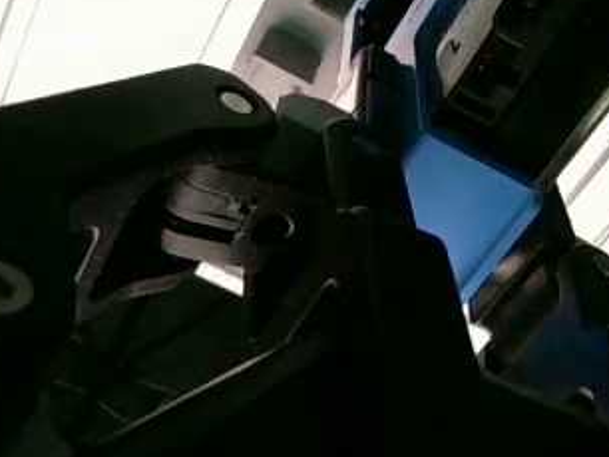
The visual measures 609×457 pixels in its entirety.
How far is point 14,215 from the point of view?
0.079 metres

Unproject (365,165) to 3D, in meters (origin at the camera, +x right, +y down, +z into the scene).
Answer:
(0.009, -0.009, 0.112)

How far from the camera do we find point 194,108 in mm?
104

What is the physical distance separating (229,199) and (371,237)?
0.97 inches

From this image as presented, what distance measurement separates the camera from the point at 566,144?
0.430ft

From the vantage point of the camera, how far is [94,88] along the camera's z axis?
10.0 cm

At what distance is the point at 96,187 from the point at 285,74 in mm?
376

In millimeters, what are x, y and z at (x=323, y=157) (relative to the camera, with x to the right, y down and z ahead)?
(3, -11, 117)

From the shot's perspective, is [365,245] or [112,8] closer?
[365,245]

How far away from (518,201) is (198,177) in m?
0.057

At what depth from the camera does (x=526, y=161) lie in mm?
134

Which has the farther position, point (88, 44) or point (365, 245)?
point (88, 44)

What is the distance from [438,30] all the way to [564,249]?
0.176 ft

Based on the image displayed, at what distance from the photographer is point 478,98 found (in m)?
0.133

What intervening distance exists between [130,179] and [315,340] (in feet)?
0.093

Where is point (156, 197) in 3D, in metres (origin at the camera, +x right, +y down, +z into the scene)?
(-0.019, -0.004, 0.107)

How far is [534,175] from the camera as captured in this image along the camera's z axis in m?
0.134

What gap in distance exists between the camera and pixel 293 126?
0.121 meters

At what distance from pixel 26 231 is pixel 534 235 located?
8.7 cm

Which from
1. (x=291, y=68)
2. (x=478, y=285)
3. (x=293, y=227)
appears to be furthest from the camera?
(x=291, y=68)

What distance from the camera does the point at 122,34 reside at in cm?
50.6

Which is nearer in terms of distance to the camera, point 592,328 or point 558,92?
point 592,328

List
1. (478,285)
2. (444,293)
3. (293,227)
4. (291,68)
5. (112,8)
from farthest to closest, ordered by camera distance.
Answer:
(112,8) → (291,68) → (478,285) → (293,227) → (444,293)
